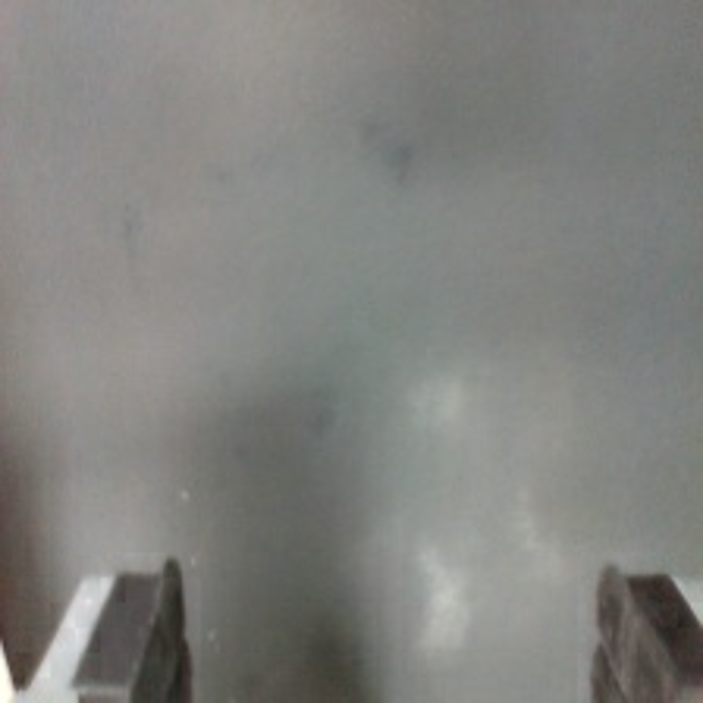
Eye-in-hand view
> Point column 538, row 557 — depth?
about 14.8 cm
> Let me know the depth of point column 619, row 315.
about 13.3 cm
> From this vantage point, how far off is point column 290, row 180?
about 11.9 cm
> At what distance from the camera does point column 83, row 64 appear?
about 11.0 cm
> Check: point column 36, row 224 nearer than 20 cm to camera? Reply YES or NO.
YES
